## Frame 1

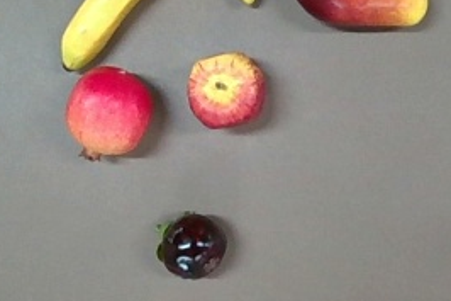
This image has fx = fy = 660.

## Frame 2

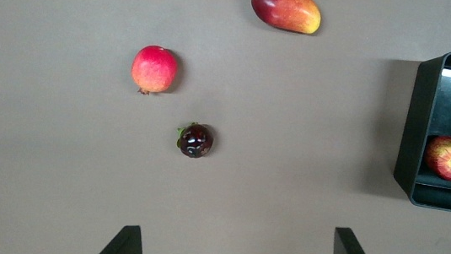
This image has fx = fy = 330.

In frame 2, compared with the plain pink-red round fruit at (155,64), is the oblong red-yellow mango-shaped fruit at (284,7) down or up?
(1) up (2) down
1

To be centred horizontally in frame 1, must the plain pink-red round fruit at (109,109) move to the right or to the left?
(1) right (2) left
1

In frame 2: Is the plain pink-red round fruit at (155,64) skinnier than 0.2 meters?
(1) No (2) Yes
2

